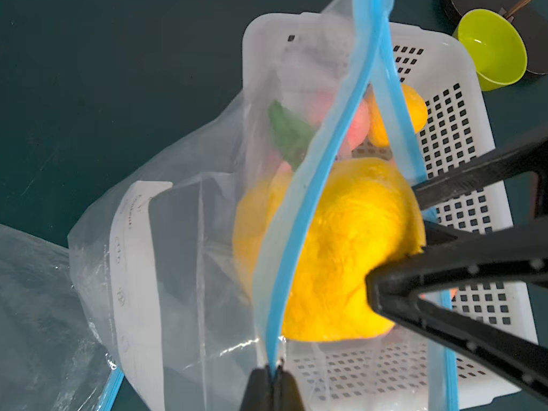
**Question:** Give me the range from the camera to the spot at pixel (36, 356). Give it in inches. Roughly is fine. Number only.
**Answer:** 13

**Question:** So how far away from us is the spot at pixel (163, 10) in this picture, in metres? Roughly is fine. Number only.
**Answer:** 0.44

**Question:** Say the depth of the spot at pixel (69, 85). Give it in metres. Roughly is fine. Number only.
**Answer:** 0.39

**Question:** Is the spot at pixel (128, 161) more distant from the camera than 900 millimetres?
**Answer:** no

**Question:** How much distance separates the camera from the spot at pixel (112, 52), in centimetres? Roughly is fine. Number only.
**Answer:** 41

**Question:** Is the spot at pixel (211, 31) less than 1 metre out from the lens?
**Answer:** yes

